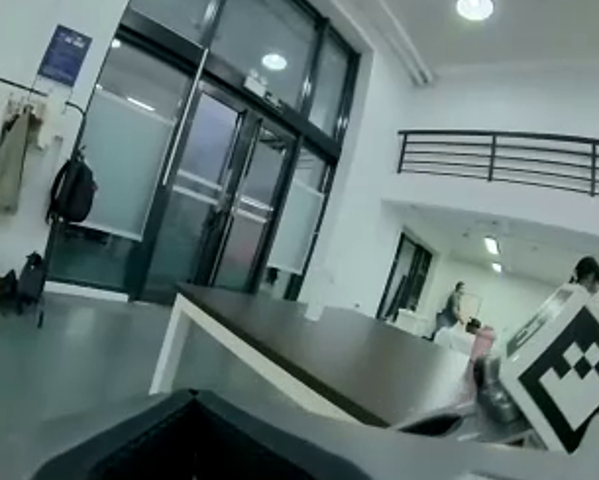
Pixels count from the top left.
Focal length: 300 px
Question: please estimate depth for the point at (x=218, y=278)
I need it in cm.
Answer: 337.4 cm

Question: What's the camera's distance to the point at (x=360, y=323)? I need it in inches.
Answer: 52.4 in

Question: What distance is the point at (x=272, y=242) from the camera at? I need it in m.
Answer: 3.827 m

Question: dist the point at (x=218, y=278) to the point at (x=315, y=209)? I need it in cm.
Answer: 185.3 cm

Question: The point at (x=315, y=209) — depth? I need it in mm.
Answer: 4509 mm

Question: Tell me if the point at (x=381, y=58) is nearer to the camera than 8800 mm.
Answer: yes

